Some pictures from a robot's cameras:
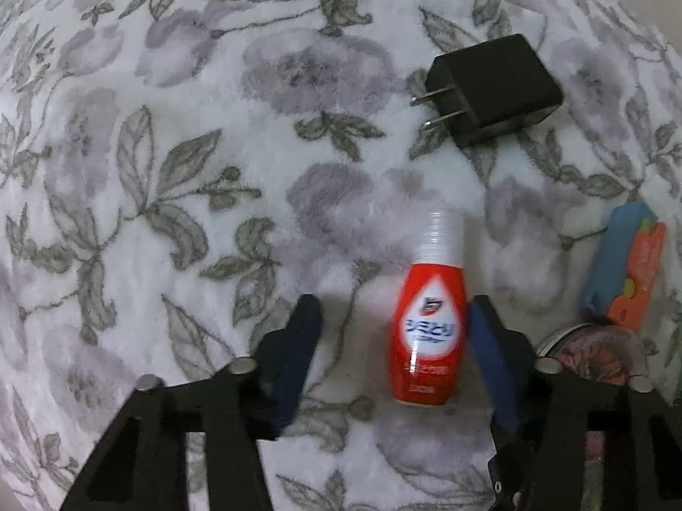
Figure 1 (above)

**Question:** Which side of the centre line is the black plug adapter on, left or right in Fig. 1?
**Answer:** right

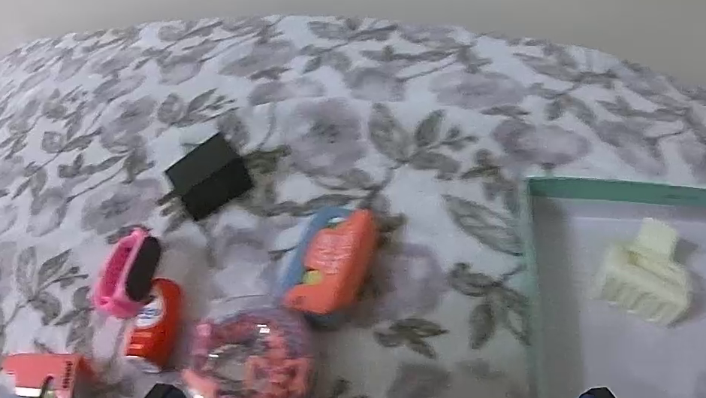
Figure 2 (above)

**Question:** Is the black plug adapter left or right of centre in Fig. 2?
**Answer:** left

